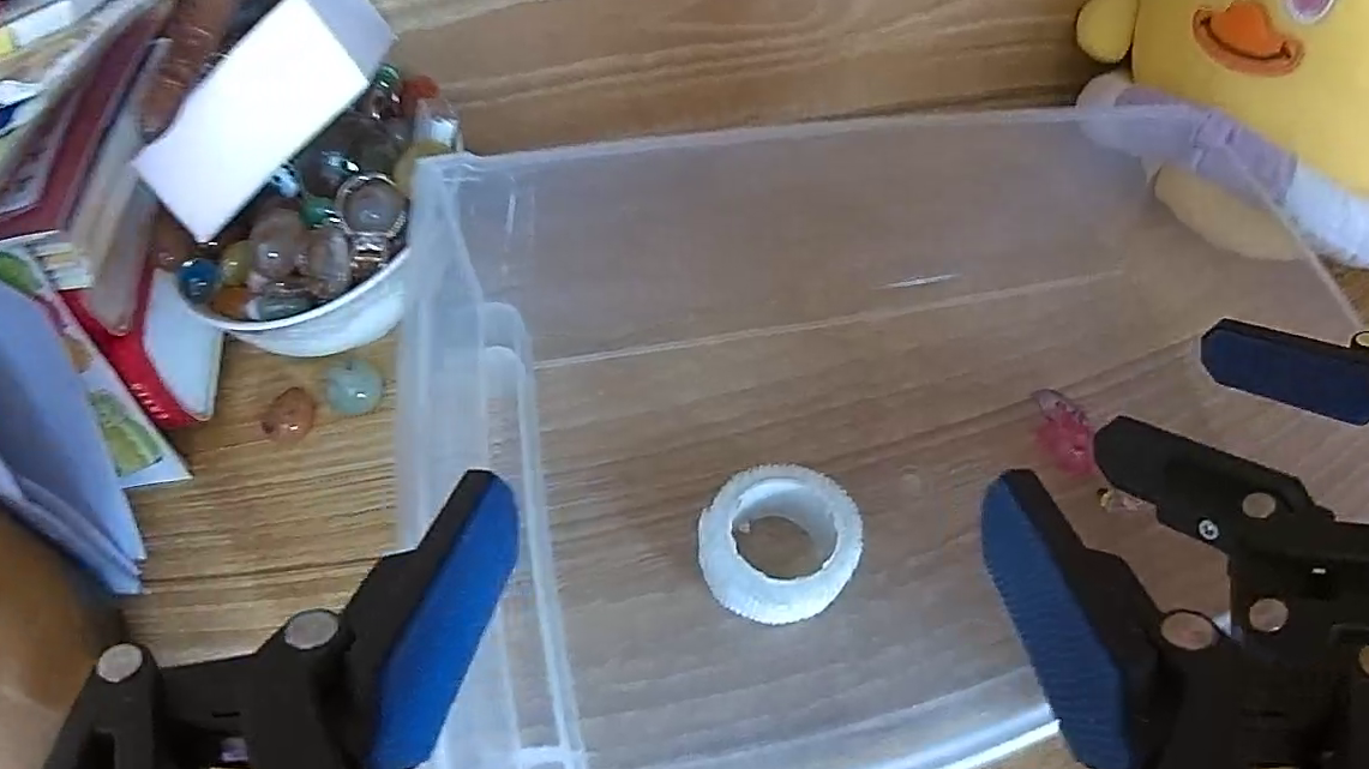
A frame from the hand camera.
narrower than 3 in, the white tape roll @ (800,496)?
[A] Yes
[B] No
A

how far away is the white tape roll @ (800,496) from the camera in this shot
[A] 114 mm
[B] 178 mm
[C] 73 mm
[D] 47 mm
B

